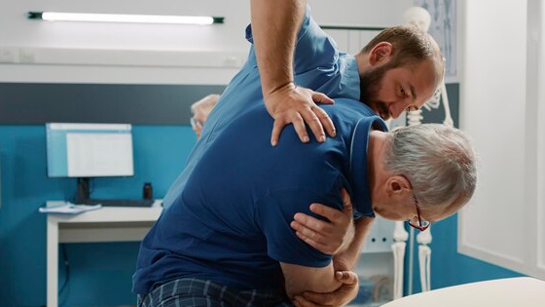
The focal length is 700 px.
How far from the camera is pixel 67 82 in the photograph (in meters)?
4.36

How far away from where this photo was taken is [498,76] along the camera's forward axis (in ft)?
11.3

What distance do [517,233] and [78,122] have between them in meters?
2.68

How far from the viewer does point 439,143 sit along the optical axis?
1303 millimetres

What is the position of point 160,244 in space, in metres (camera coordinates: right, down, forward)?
(-0.23, 0.19, 1.46)

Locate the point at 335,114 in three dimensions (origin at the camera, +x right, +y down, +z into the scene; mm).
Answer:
(122, -75, 1349)

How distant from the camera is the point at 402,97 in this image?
5.49 ft

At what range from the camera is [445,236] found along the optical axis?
159 inches

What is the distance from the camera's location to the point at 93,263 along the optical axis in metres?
4.47

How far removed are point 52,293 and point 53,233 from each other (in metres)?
0.33

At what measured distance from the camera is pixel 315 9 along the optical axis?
4.65 meters

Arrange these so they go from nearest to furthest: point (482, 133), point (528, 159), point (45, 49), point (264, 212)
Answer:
point (264, 212) → point (528, 159) → point (482, 133) → point (45, 49)

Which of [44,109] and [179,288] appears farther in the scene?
[44,109]

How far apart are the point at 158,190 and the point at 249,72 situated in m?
2.99

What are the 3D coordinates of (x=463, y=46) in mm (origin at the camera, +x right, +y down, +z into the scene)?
(1035, -579, 3761)

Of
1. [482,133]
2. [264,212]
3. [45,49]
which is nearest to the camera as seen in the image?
[264,212]

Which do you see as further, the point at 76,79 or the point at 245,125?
the point at 76,79

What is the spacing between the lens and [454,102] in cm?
387

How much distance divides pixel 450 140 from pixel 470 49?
8.46 ft

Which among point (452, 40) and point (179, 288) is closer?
point (179, 288)

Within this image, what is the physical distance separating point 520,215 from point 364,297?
1429mm

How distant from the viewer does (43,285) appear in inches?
173

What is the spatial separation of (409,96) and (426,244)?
2.56 meters
